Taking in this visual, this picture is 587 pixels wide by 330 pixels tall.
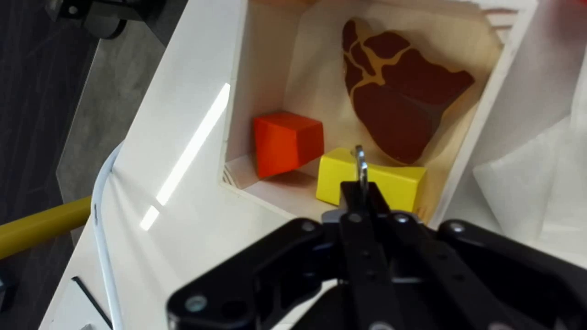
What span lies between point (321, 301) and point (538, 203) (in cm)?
14.5

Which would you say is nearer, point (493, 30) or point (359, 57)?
point (493, 30)

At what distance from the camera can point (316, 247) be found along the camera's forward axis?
0.388 feet

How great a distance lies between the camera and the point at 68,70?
75.85 inches

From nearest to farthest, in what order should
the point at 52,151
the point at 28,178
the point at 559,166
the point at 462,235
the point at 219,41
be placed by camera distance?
1. the point at 462,235
2. the point at 559,166
3. the point at 219,41
4. the point at 52,151
5. the point at 28,178

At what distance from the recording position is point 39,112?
7.258 feet

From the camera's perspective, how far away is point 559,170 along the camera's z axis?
157 mm

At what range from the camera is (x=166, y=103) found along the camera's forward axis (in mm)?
316

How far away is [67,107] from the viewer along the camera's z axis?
202.6 cm

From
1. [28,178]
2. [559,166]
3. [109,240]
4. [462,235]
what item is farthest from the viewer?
[28,178]

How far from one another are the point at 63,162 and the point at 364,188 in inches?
102.35

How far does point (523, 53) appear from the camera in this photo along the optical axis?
17.3 centimetres

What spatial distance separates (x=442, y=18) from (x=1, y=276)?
4453 millimetres

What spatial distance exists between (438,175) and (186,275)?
0.28m

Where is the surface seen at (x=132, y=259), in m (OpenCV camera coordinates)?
(-0.199, 0.114, 0.410)

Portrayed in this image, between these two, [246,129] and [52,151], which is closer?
[246,129]

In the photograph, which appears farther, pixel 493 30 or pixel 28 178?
pixel 28 178

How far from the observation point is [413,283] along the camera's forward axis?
0.316 feet

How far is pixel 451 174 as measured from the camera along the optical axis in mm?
153

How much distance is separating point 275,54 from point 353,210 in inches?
5.09

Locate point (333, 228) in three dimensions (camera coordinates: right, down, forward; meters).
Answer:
(0.015, 0.024, 0.131)

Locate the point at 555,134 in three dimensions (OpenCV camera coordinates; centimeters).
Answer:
(11.8, -1.4, 15.4)

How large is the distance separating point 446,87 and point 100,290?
50.1cm
